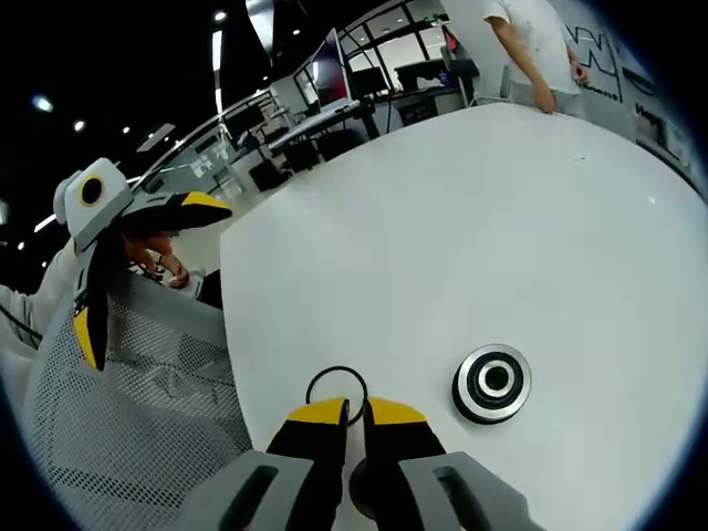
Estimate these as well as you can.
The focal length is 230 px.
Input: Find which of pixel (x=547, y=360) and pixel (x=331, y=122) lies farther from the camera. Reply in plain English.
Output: Pixel (x=331, y=122).
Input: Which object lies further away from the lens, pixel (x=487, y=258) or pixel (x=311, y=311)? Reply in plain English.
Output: Probably pixel (x=311, y=311).
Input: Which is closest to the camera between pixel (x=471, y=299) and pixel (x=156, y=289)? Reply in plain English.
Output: Pixel (x=471, y=299) is closest.
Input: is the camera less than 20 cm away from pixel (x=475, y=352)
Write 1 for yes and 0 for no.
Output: 1
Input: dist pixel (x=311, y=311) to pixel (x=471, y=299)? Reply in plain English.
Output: Roughly 13.0 cm.
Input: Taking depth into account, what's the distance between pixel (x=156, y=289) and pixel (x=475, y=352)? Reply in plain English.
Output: Best guess: 32.4 cm.
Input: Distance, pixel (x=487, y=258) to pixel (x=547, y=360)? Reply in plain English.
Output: Best guess: 9.3 cm.
